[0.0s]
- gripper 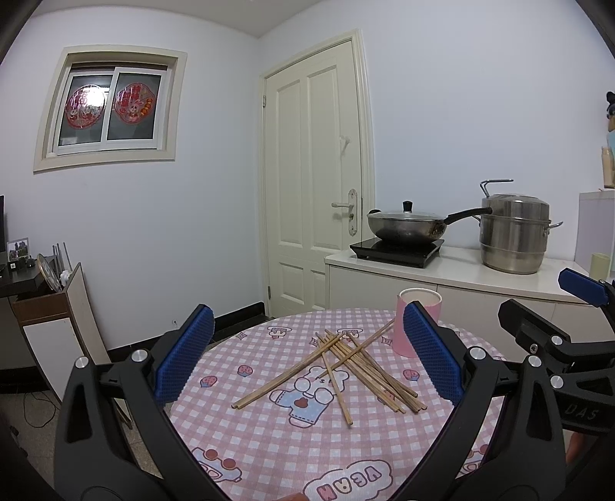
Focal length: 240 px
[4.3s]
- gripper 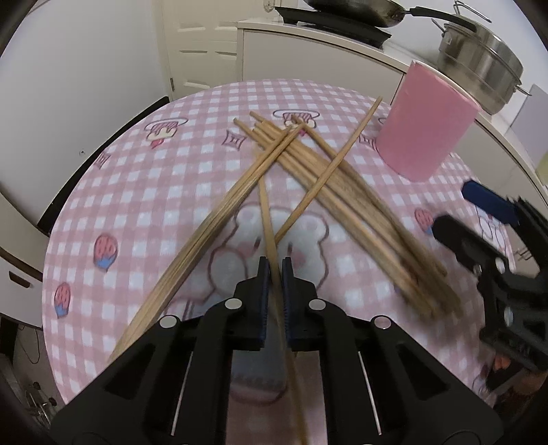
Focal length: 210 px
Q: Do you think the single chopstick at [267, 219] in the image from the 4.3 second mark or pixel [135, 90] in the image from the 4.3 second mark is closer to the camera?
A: The single chopstick at [267, 219] in the image from the 4.3 second mark
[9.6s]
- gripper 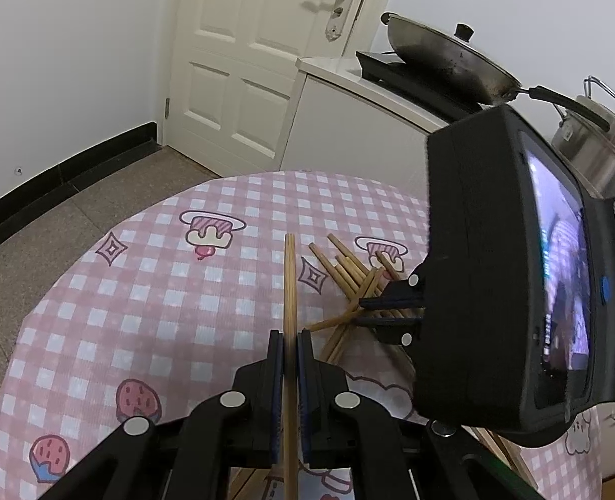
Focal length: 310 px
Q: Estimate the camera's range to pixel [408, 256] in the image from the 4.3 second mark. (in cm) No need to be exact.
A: Approx. 14 cm
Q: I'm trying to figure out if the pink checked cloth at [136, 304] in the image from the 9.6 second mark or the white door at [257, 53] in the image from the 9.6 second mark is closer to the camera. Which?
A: The pink checked cloth
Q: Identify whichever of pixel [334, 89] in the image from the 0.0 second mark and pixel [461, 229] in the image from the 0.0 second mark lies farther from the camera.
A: Pixel [334, 89] in the image from the 0.0 second mark
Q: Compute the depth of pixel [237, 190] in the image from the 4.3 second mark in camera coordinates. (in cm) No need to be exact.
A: Approx. 16 cm
